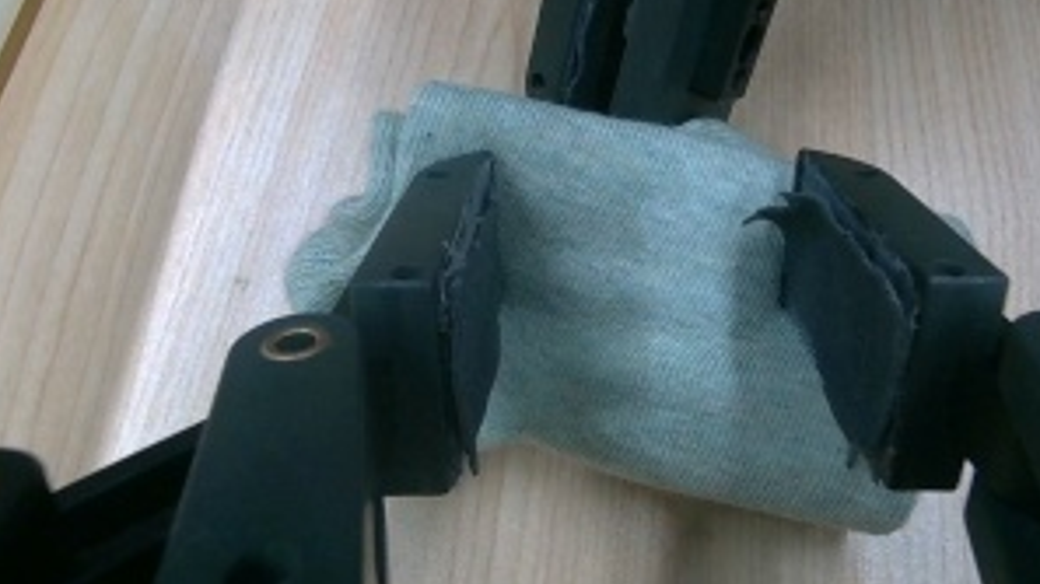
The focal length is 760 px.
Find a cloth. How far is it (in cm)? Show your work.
Position in the image: (656, 382)
Endpoints: (583, 458), (663, 129)
Apparent size = sqrt((663 - 583)^2 + (458 - 129)^2) = 339 px
Actual size ≈ 4.6 cm
Depth = focal length * actual size / apparent size = 760 * 4.6 / 339 = 10.3 cm
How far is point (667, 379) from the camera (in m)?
0.100
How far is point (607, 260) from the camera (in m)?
0.100
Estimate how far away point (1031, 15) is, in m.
0.144
